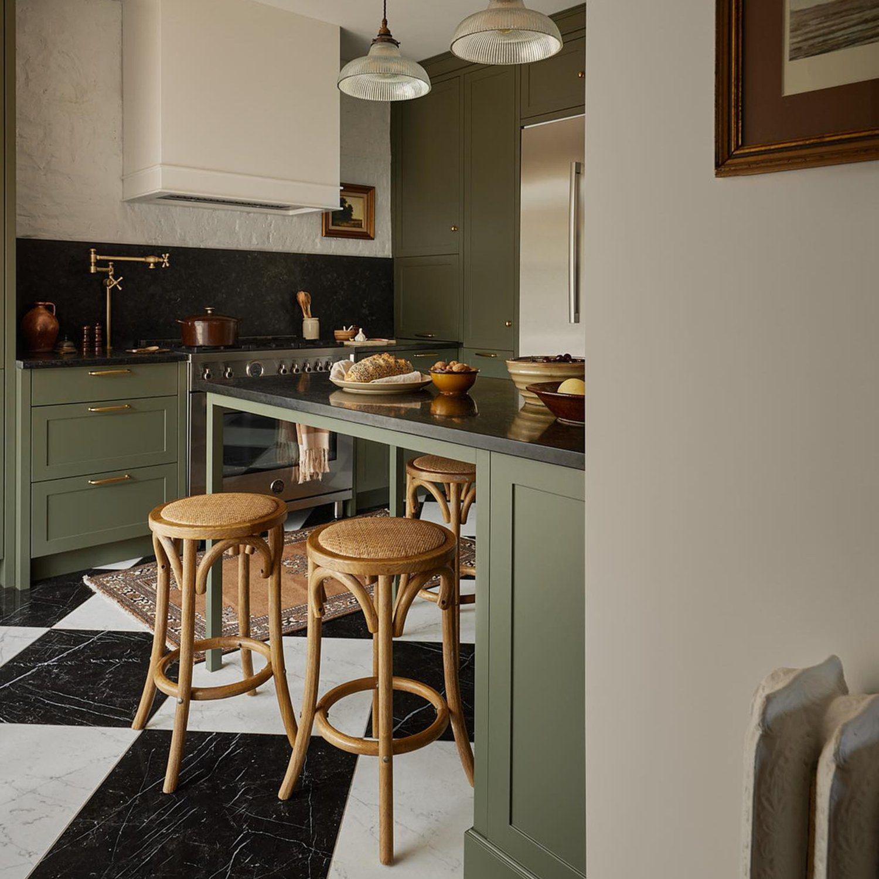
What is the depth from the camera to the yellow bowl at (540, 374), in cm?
200.4
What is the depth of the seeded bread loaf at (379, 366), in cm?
233.6
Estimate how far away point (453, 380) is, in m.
2.172
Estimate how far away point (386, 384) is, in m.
2.254
